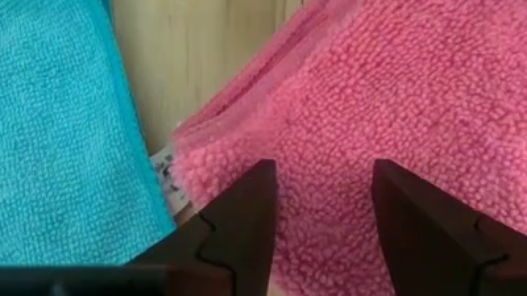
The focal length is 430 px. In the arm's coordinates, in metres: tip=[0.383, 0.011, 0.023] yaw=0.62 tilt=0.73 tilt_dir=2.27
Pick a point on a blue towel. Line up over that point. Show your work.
Blue towel: pixel (13, 179)
Going straight down, the gripper lands at: (334, 177)
Error right in the picture: about -0.101 m
Error up in the picture: about 0.003 m
Picture right, in the arm's axes = (cos(yaw), sin(yaw)) = (cos(0.62), sin(0.62)) = (0.814, 0.581)
Picture up, in the arm's axes = (-sin(yaw), cos(yaw)) = (-0.581, 0.814)
Move = error right * picture right + error up * picture up = -0.101 * (0.814, 0.581) + 0.003 * (-0.581, 0.814) = (-0.084, -0.056) m
Goal = tip + move = (0.383, 0.011) + (-0.084, -0.056) = (0.299, -0.045) m
Distance to move = sqrt((-0.084)^2 + (-0.056)^2) = 0.101 m
Lined up already (within 0.02 m)? 0.101 >= 0.02, so no
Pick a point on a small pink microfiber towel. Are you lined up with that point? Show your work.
Small pink microfiber towel: pixel (494, 59)
Going straight down, the gripper lands at: (334, 177)
Error right in the picture: about 0.046 m
Error up in the picture: about 0.032 m
Picture right, in the arm's axes = (cos(yaw), sin(yaw)) = (cos(0.62), sin(0.62)) = (0.814, 0.581)
Picture up, in the arm's axes = (-sin(yaw), cos(yaw)) = (-0.581, 0.814)
Move = error right * picture right + error up * picture up = 0.046 * (0.814, 0.581) + 0.032 * (-0.581, 0.814) = (0.019, 0.053) m
Goal = tip + move = (0.383, 0.011) + (0.019, 0.053) = (0.402, 0.064) m
Distance to move = sqrt(0.019^2 + 0.053^2) = 0.056 m
Lined up (within 0.02 m)? 0.056 >= 0.02, so no
